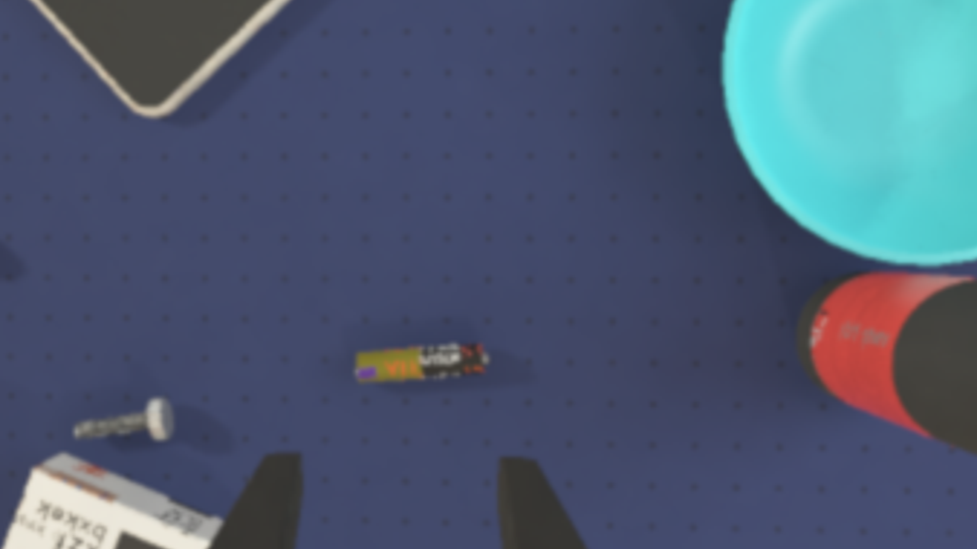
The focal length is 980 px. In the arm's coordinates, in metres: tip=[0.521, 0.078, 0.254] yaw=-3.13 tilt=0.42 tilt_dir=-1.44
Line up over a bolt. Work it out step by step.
Bolt: at (151, 420)
Spot straight below the gripper: (436, 325)
Error right in the image ≈ -0.098 m
Error up in the image ≈ -0.035 m
Image right, in the arm's axes = (cos(yaw), sin(yaw)) = (cos(-3.13), sin(-3.13)) = (-1.000, -0.012)
Image up, in the arm's axes = (-sin(yaw), cos(yaw)) = (0.012, -1.000)
Move = error right × image right + error up × image up = -0.098 × (-1.000, -0.012) + (-0.035) × (0.012, -1.000) = (0.098, 0.036) m
Target = tip + move = (0.521, 0.078) + (0.098, 0.036) = (0.619, 0.114) m
Length of the move = √(0.098² + 0.036²) = 0.104 m
Already lined up (within 0.02 m)? 0.104 ≥ 0.02, so no
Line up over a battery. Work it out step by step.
Battery: at (420, 362)
Spot straight below the gripper: (436, 325)
Error right in the image ≈ -0.005 m
Error up in the image ≈ -0.013 m
Image right, in the arm's axes = (cos(yaw), sin(yaw)) = (cos(-3.13), sin(-3.13)) = (-1.000, -0.012)
Image up, in the arm's axes = (-sin(yaw), cos(yaw)) = (0.012, -1.000)
Move = error right × image right + error up × image up = -0.005 × (-1.000, -0.012) + (-0.013) × (0.012, -1.000) = (0.005, 0.013) m
Target = tip + move = (0.521, 0.078) + (0.005, 0.013) = (0.526, 0.091) m
Length of the move = √(0.005² + 0.013²) = 0.014 m
Already lined up (within 0.02 m)? 0.014 < 0.02, so yes
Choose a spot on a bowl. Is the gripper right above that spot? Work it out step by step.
Bowl: at (932, 59)
Spot straight below the gripper: (436, 325)
Error right in the image ≈ 0.164 m
Error up in the image ≈ 0.093 m
Image right, in the arm's axes = (cos(yaw), sin(yaw)) = (cos(-3.13), sin(-3.13)) = (-1.000, -0.012)
Image up, in the arm's axes = (-sin(yaw), cos(yaw)) = (0.012, -1.000)
Move = error right × image right + error up × image up = 0.164 × (-1.000, -0.012) + 0.093 × (0.012, -1.000) = (-0.163, -0.095) m
Target = tip + move = (0.521, 0.078) + (-0.163, -0.095) = (0.358, -0.017) m
Length of the move = √((-0.163)² + (-0.095)²) = 0.189 m
Lined up (within 0.02 m)? 0.189 ≥ 0.02, so no
